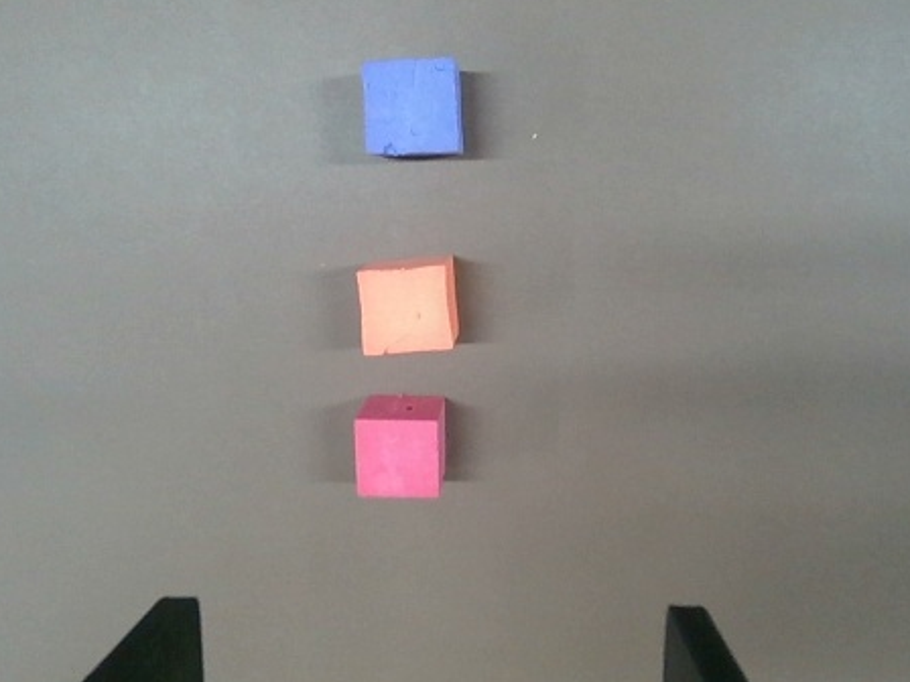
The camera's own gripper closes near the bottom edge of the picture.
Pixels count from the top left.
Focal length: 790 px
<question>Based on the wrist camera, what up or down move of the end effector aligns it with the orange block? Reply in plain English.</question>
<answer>Nudge it 5.9 centimetres up.</answer>
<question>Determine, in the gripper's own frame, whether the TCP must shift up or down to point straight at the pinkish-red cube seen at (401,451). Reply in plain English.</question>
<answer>Shift down.</answer>
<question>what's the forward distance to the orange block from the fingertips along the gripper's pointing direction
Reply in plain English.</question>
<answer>37.9 centimetres more.</answer>
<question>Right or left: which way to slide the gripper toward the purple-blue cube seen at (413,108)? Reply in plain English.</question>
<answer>Pretty sure it's left.</answer>
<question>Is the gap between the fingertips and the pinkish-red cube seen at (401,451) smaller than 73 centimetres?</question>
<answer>yes</answer>
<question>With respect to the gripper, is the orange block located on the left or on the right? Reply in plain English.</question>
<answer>Left, as far as I can tell.</answer>
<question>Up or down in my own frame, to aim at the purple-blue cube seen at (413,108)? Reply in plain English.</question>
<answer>Up in the wrist-cam view.</answer>
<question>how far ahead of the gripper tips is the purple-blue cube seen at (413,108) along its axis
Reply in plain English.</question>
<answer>Roughly 36.4 centimetres ahead of the tips.</answer>
